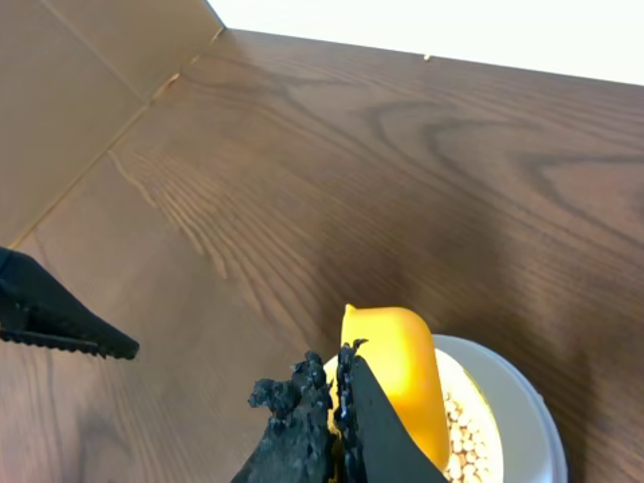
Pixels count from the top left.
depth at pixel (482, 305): 0.330 metres
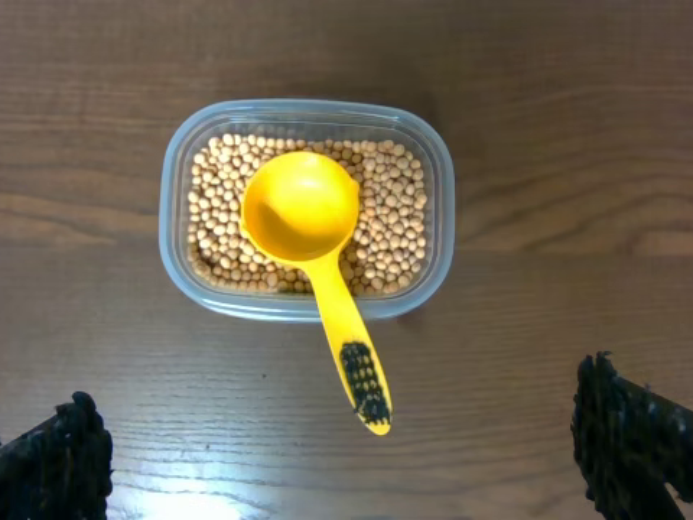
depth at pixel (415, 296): 0.261 metres
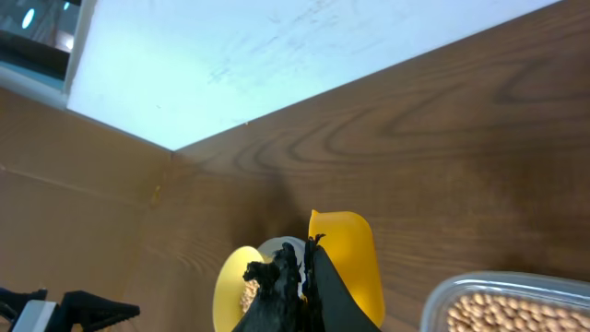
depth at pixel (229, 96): 0.629 metres
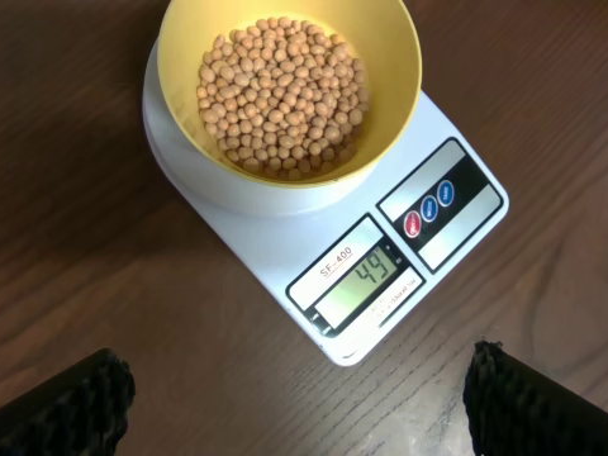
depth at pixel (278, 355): 0.251 metres
